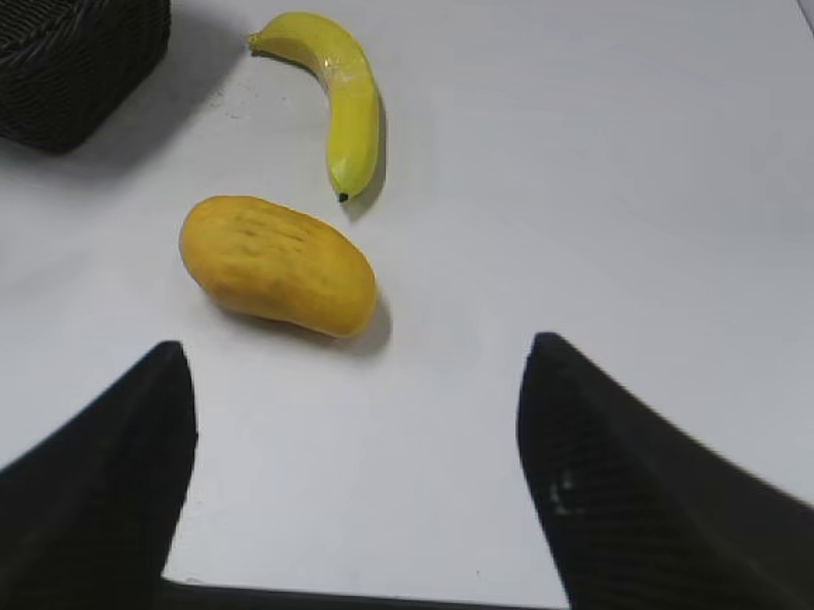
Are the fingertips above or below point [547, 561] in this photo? above
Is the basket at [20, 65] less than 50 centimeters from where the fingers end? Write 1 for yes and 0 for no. 1
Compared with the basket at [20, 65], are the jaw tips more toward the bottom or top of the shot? bottom
